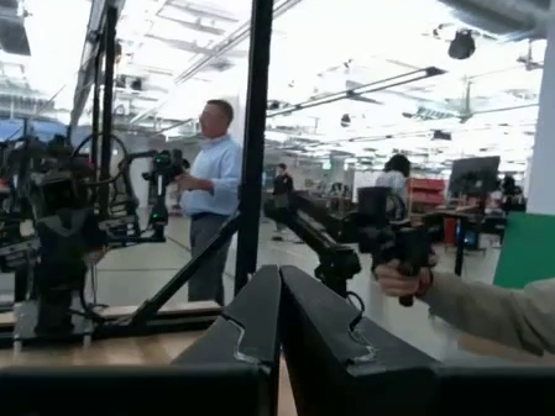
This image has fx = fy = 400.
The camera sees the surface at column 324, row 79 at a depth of 5197 mm.
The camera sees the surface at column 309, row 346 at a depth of 78 mm.
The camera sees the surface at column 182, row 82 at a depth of 4660 mm.
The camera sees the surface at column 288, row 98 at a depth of 5235 mm.
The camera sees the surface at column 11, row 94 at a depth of 4127 mm.
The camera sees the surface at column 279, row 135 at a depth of 5238 mm.
